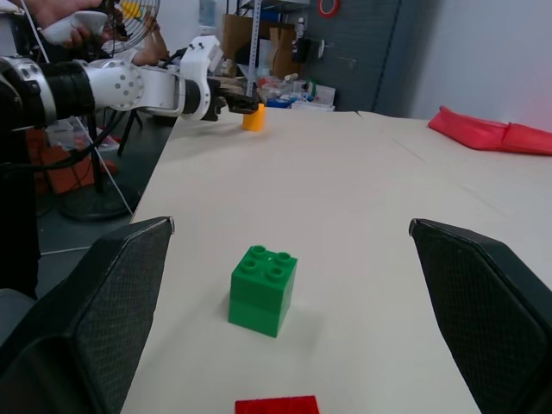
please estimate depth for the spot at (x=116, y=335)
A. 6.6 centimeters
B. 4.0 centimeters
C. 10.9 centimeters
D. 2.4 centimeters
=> A
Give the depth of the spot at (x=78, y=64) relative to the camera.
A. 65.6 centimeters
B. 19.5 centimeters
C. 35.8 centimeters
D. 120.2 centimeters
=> C
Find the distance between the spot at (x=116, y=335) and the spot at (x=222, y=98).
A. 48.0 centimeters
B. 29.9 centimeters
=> A
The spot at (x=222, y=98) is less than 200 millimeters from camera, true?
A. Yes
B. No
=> B
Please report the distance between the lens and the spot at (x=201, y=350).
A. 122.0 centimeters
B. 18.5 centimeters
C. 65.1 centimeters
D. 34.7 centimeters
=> B
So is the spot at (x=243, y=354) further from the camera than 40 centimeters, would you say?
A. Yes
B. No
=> B
